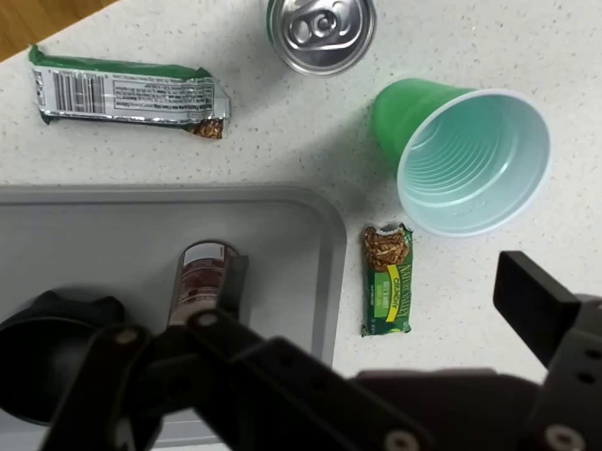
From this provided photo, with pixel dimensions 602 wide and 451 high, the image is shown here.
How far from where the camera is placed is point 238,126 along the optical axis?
0.353 metres

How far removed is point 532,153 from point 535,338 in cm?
17.3

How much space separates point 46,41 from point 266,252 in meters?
0.231

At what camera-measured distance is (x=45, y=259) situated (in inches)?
14.97

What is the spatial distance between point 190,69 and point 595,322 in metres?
0.292

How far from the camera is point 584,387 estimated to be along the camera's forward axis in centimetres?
8.2

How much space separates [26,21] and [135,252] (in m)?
0.953

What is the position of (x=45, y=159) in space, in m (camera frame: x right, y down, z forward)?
(-0.195, -0.051, 0.343)

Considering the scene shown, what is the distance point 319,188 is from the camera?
1.276 feet

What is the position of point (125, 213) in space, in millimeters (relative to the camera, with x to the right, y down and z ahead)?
(-145, -10, 371)

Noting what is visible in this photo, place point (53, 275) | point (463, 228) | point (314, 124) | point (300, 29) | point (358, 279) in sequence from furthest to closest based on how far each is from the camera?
point (358, 279) → point (53, 275) → point (314, 124) → point (463, 228) → point (300, 29)

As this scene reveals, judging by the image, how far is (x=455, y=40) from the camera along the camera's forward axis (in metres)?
0.346

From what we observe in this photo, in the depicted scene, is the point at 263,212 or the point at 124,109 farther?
the point at 263,212

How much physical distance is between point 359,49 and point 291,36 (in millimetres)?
36

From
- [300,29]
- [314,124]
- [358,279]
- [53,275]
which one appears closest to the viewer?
[300,29]

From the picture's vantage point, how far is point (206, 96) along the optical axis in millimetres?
327

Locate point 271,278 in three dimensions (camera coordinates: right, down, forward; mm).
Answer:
(-28, 49, 423)

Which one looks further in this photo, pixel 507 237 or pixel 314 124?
pixel 507 237

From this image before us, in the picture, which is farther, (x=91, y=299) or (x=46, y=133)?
(x=91, y=299)

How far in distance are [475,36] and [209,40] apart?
197 millimetres

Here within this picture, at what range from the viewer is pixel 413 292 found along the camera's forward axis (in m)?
0.458

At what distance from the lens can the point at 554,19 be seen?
1.145 ft

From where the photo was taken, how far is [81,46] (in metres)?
0.310
